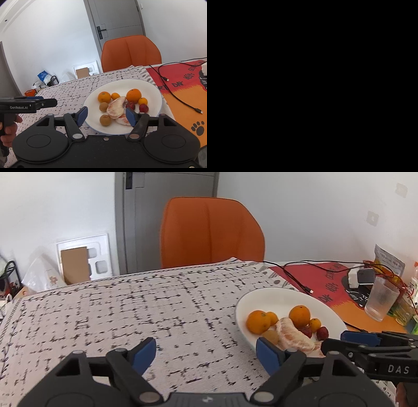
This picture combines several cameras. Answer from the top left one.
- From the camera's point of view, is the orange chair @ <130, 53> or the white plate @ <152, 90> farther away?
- the orange chair
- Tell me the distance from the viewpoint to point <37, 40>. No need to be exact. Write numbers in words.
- one hundred forty-eight centimetres
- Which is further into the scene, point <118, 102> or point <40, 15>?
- point <40, 15>
